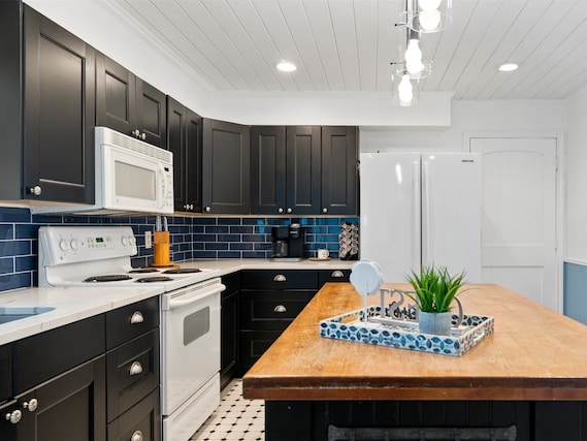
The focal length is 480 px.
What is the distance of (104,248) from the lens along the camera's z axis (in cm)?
271

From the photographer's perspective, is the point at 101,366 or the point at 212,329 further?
the point at 212,329

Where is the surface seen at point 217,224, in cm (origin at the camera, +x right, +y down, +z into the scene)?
(-71, 4, 448)

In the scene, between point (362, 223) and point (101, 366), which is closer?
point (101, 366)

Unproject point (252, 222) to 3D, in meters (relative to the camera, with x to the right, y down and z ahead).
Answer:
(-0.38, 0.02, 4.46)

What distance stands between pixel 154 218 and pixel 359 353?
2.69 metres

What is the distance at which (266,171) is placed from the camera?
413 cm

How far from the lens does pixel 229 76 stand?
3.83m

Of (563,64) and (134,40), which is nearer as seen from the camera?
(134,40)

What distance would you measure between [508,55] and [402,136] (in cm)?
139

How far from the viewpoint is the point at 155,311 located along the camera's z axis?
7.42 feet

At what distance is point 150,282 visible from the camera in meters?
2.41

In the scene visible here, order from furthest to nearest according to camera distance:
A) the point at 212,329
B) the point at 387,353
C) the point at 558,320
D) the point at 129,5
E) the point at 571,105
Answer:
the point at 571,105, the point at 212,329, the point at 129,5, the point at 558,320, the point at 387,353

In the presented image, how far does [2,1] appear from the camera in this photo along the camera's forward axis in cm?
174

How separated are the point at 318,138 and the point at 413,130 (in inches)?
39.8

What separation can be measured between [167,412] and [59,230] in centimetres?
103

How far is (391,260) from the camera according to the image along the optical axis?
12.4ft

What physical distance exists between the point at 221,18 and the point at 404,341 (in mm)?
2175

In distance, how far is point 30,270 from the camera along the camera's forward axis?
2.23 m

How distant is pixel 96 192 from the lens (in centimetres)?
224

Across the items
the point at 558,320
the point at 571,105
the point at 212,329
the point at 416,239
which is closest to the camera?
the point at 558,320

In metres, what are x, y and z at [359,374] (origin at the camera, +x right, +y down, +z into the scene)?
(0.14, 0.34, 1.06)

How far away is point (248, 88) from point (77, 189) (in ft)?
7.73
